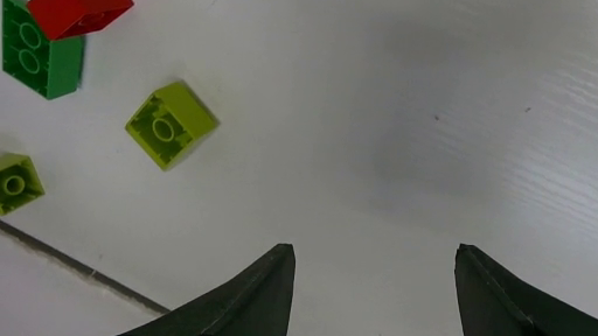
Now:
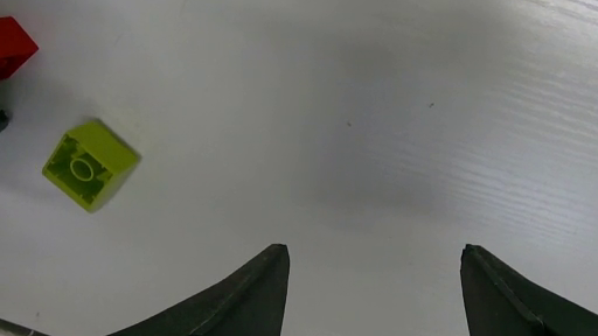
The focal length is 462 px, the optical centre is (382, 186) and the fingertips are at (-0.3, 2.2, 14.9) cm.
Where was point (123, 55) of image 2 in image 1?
[215, 20]
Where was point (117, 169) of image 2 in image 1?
[196, 134]
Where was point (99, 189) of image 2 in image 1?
[178, 151]
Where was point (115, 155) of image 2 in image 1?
[195, 119]
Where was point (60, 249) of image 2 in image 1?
[131, 200]
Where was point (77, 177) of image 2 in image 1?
[157, 137]
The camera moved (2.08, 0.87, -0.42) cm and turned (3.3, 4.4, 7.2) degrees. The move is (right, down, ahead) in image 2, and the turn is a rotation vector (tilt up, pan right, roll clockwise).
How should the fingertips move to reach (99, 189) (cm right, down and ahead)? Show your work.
Same point in image 1: (178, 151)
Lens distortion: small
Corrected for the turn = (178, 151) rotated by (-3.3, -4.4, -7.2) degrees = (133, 206)
Shift in x = 133 - 99 = 34 px
Pixels from centre = 133 - 382 = -249 px
Depth = (focal length * move right - pixels from centre * move ahead) / shift = (462 * 2.08 - (-249) * (-0.42)) / 34 = (960.96 - 104.58) / 34 = 856.38 / 34 = 25.2 cm
Right of the camera: about -15.6 cm
Down from the camera: about 0.2 cm
Offset = (right, down, depth) - fingertips = (-15.6, 0.2, 25.2) - (-0.3, 2.2, 14.9) = (-15.3, -2.0, 10.3) cm
Would closing now pinch that exact spot? no
